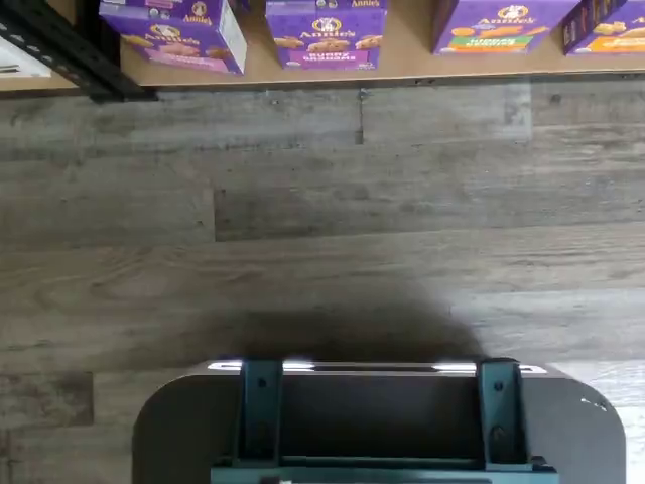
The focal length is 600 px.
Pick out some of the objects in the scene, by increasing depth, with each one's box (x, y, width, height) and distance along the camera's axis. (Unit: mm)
1. purple snack box: [100, 0, 147, 74]; 719 mm
2. purple snack box: [266, 0, 121, 70]; 746 mm
3. black metal shelf: [0, 0, 157, 102]; 749 mm
4. purple snack box: [433, 0, 145, 54]; 768 mm
5. purple snack box: [563, 0, 82, 55]; 778 mm

